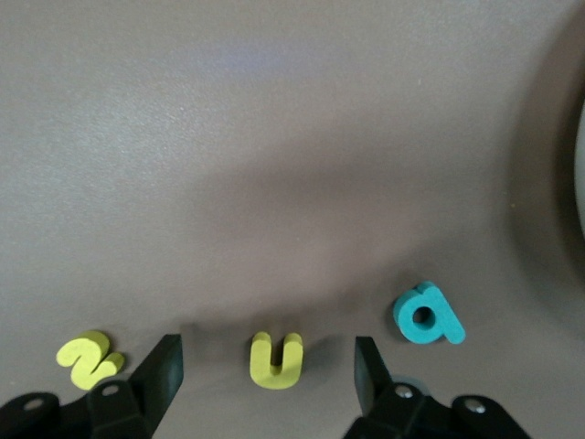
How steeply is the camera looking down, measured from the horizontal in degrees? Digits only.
81
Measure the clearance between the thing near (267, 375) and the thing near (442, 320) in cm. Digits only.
4.2
